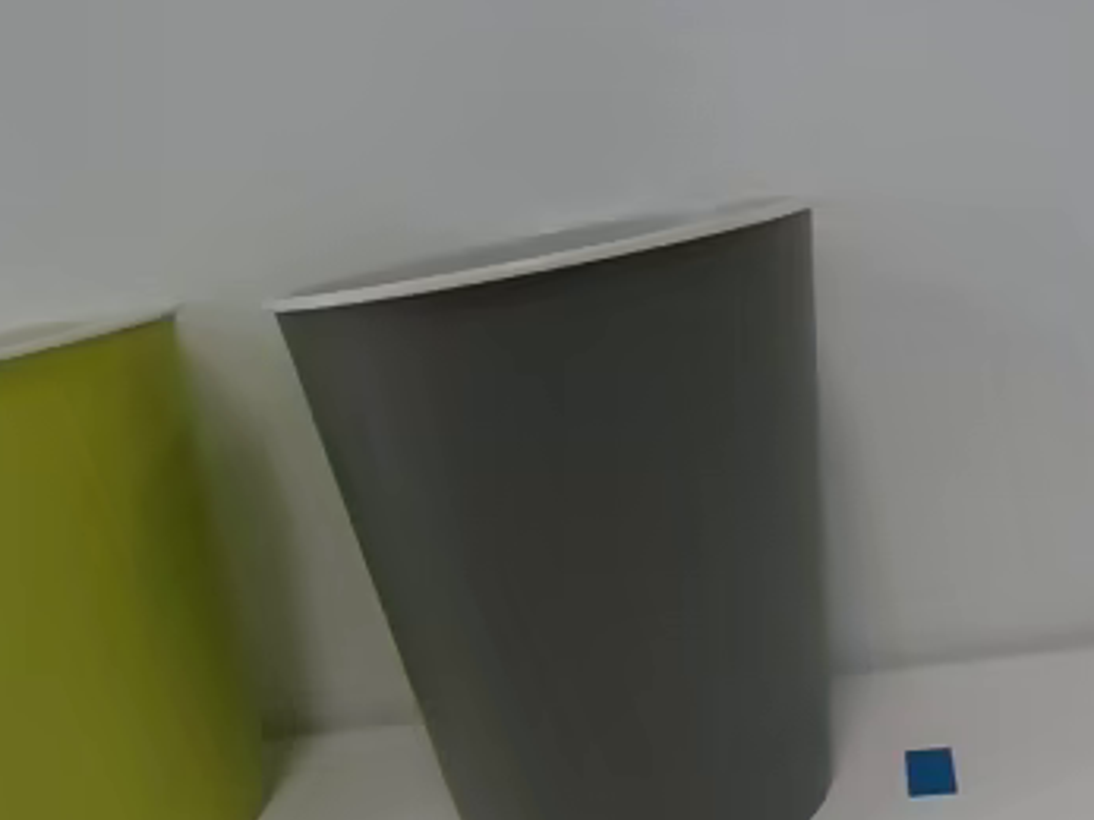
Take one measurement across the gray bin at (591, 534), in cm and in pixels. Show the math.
Actual span ≈ 16.2 cm
Edge pixels: (389, 611), (819, 512)
Span in the image = √((819 − 389)² + (611 − 512)²) = 441 px
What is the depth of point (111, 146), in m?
0.56
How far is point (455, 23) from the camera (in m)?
0.53
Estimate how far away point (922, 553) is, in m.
0.59
